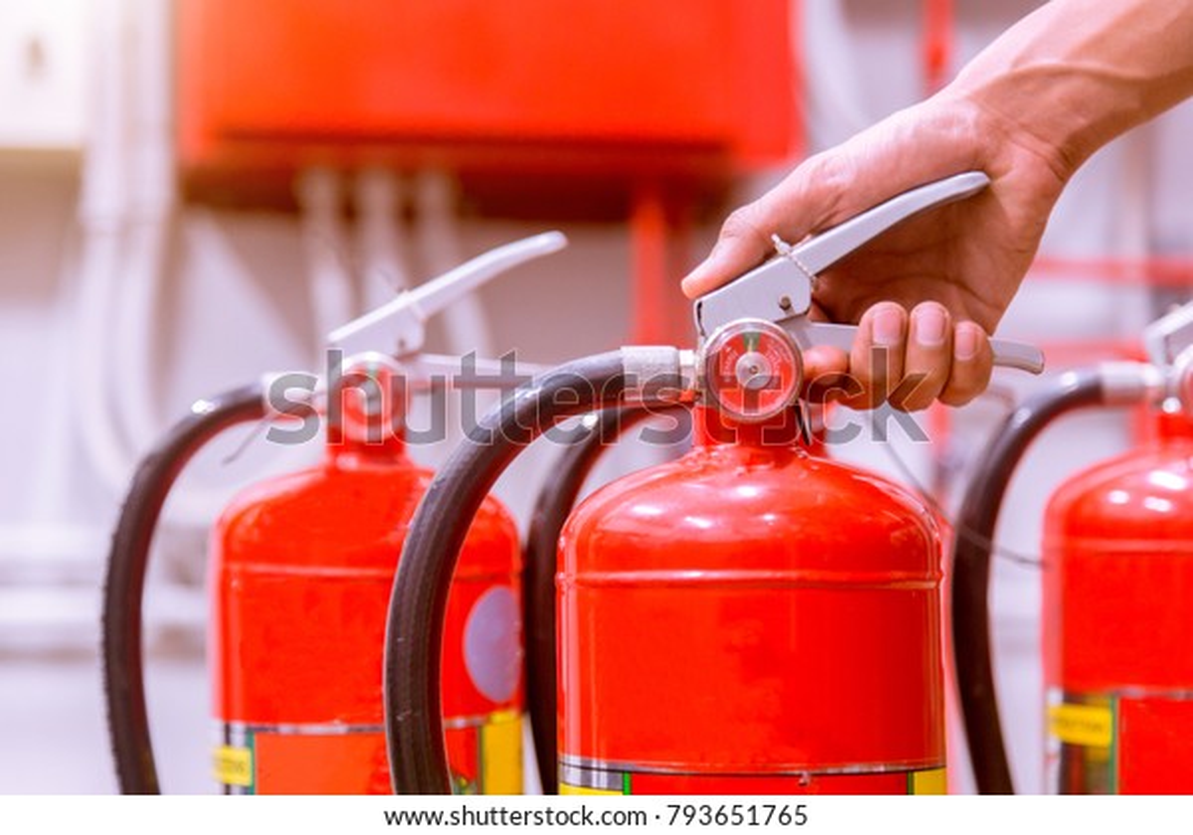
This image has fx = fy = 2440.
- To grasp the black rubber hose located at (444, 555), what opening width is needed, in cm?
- It measures about 2.1 cm.
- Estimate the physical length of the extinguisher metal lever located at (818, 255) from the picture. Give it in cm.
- Probably 13.2 cm.
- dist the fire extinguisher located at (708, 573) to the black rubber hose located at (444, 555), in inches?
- Straight line: 4.1 in.
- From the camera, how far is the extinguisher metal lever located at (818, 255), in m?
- Approximately 1.014 m.
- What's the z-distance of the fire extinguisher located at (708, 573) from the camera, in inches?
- Estimated at 37.4 in.
